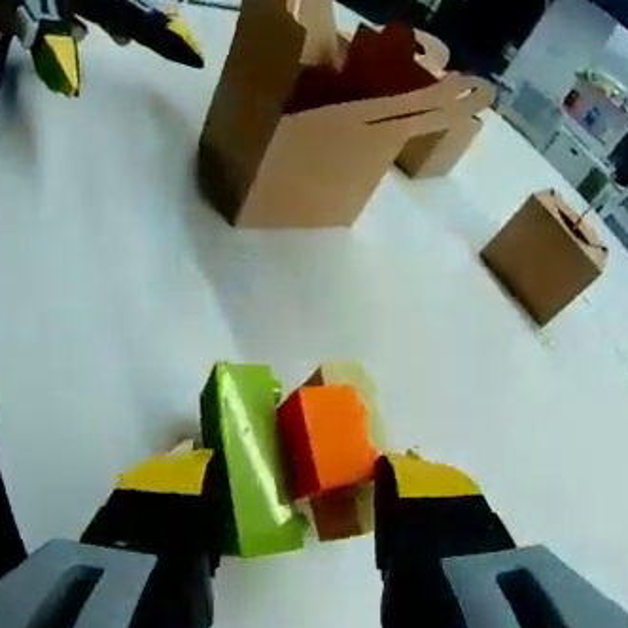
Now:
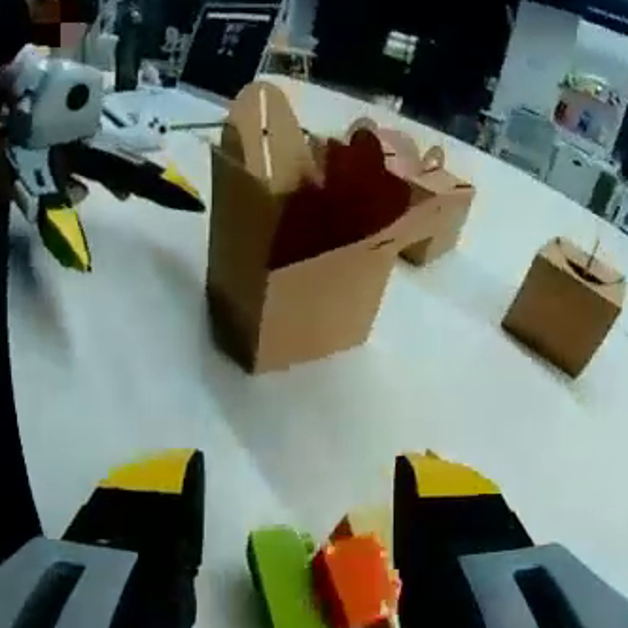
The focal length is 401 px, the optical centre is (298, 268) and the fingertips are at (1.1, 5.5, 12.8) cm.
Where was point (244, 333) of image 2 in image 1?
[234, 185]
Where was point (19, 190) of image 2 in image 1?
[21, 15]
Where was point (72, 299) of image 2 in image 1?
[54, 127]
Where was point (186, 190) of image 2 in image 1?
[189, 44]
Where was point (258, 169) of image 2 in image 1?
[294, 12]
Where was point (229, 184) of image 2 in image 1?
[259, 25]
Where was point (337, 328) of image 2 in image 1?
[328, 201]
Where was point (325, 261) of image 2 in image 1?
[347, 111]
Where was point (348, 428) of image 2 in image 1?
[322, 299]
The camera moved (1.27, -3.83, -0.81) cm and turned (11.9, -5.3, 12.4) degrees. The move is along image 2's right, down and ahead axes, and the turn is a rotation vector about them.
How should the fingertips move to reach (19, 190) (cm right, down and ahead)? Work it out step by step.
Same point in image 1: (21, 15)
Lens distortion: too large to triangulate
Estimated depth ≈ 23.7 cm
Right of the camera ≈ -20.4 cm
Down from the camera ≈ -5.8 cm
Offset = (right, down, depth) - fingertips = (-20.4, -5.8, 23.7) - (1.1, 5.5, 12.8) = (-21.5, -11.3, 10.9) cm
Between the fingers? no
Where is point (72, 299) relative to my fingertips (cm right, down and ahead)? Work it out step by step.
Same point in image 1: (54, 127)
Lens distortion: too large to triangulate
Estimated depth ≈ 28.1 cm
Right of the camera ≈ -17.9 cm
Down from the camera ≈ 2.5 cm
Offset = (right, down, depth) - fingertips = (-17.9, 2.5, 28.1) - (1.1, 5.5, 12.8) = (-19.0, -3.0, 15.3) cm
Between the fingers? no
